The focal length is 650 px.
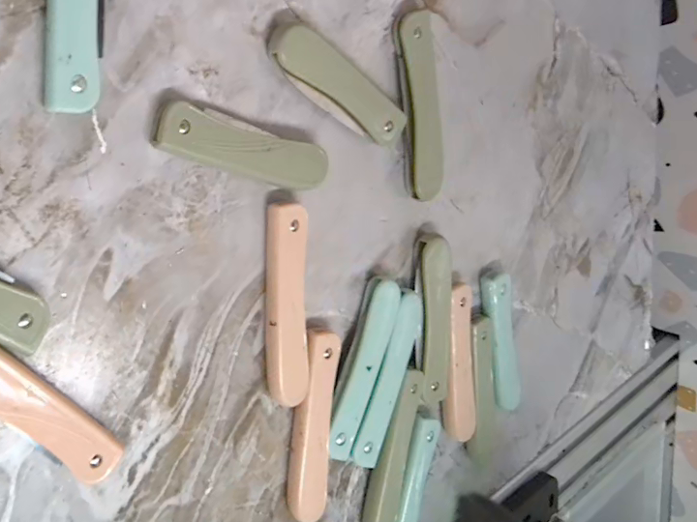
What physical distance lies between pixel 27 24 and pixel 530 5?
1.101 feet

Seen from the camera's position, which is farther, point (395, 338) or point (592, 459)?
point (592, 459)

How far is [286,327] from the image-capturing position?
0.34 m

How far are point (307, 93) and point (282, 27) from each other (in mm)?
35

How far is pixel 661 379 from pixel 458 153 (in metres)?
0.38

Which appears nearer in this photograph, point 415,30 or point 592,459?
point 415,30

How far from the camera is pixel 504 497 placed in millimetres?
555

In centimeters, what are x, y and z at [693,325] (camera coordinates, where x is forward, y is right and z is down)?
(71.0, 27.8, 4.3)

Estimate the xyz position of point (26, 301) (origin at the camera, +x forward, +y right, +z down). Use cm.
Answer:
(23.0, -12.0, 1.7)

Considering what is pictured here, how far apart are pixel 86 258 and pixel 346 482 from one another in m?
0.22

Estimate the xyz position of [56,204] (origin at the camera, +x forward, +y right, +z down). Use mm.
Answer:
(239, -113, -19)

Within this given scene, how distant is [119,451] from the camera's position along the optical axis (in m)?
0.28

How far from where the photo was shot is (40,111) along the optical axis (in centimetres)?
22.4

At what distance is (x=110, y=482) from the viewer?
0.949 ft

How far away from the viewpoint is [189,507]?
12.94 inches

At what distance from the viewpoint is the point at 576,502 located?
2.083 ft

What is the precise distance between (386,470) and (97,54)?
290 mm

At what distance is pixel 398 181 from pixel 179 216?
0.15 meters

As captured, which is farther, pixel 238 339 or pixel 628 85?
pixel 628 85

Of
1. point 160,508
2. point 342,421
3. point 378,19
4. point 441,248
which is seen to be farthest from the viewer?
point 441,248

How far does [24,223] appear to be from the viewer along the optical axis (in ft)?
0.76

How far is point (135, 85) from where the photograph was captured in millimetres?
253

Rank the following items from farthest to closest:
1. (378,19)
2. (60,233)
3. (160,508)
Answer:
(378,19) > (160,508) > (60,233)
